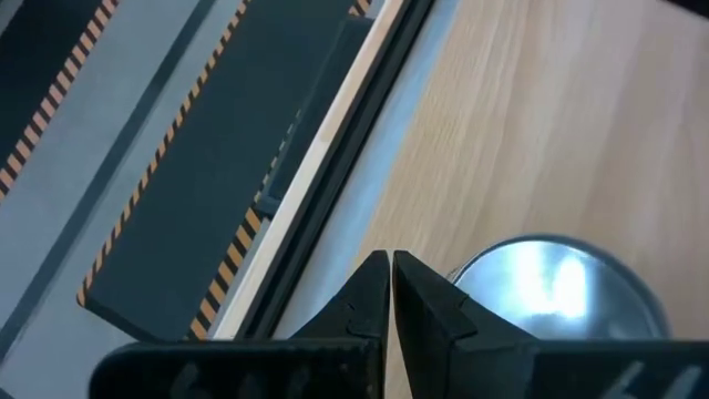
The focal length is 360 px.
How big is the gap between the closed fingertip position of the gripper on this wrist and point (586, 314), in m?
0.063

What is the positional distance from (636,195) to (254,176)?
109.3cm

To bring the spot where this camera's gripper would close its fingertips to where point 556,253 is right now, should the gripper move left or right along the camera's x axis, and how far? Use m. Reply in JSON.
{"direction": "right", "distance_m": 0.056}

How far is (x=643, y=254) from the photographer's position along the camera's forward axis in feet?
0.643

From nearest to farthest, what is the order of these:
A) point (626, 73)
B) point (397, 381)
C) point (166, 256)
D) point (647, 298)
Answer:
point (647, 298)
point (397, 381)
point (626, 73)
point (166, 256)

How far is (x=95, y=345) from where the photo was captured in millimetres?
1130

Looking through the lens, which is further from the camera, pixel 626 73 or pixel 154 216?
pixel 154 216

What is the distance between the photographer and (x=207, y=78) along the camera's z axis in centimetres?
129.8

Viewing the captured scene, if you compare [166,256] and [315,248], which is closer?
[315,248]

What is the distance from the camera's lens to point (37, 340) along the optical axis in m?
1.167

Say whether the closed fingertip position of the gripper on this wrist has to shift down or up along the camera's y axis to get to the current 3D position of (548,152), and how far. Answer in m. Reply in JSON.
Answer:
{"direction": "up", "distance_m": 0.050}

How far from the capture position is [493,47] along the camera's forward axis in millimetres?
239

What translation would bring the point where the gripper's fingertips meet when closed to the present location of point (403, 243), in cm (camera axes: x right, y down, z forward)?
(1.8, 0.5, 10.8)

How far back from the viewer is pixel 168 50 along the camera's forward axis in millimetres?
1387

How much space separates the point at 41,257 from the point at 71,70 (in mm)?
746

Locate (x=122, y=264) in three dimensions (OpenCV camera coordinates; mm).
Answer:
(-777, 203, 1175)

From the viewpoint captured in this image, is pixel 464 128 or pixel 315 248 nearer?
pixel 464 128

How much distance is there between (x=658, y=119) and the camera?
211mm

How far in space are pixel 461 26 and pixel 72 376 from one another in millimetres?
1463

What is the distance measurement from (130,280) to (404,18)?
123.4cm

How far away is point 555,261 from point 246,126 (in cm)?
122.4

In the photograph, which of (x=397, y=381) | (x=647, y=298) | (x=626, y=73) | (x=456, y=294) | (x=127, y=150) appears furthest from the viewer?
(x=127, y=150)

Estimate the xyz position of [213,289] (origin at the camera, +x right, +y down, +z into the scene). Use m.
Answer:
(-0.453, 0.273, 1.122)

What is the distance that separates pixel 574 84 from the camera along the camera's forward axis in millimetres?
225

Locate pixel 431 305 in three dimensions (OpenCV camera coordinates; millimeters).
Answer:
(14, 20, 70)

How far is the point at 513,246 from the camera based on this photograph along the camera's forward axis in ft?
0.400

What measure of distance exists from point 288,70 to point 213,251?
663mm
